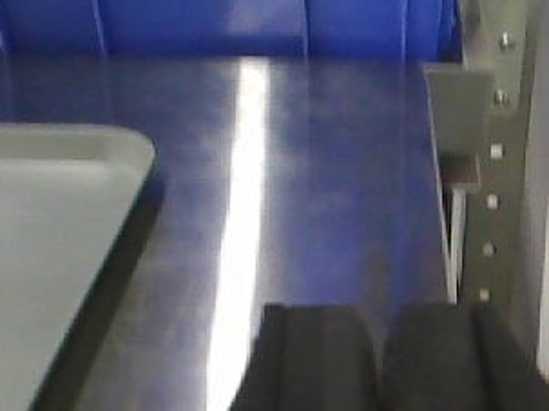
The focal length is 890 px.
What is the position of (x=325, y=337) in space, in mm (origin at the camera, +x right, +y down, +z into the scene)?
(6, 15, 106)

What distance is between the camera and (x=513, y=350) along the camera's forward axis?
0.10 metres

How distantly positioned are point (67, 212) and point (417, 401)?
341 millimetres

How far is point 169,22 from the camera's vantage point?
0.59m

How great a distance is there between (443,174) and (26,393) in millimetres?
387

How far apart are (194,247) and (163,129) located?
0.12 meters

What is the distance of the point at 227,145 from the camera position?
1.567 feet

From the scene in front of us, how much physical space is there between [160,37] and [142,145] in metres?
0.18

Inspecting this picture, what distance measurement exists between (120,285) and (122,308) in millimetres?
17

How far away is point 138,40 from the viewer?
1.981ft

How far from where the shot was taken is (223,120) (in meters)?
0.50

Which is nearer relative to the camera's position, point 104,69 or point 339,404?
point 339,404

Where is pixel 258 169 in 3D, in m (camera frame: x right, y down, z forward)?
(-0.008, -0.018, 0.452)

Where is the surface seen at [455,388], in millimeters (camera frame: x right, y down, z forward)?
(19, 19, 96)

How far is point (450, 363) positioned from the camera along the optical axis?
10.0cm

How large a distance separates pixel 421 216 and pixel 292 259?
66 mm

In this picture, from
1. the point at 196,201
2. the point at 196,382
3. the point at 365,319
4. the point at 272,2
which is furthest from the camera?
the point at 272,2

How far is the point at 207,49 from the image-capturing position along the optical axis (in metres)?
0.60

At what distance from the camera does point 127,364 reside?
330 mm

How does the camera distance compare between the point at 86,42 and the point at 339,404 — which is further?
the point at 86,42

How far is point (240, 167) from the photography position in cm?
45.5

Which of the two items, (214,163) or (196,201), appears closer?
(196,201)

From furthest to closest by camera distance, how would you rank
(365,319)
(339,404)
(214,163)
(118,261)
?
(214,163)
(118,261)
(365,319)
(339,404)
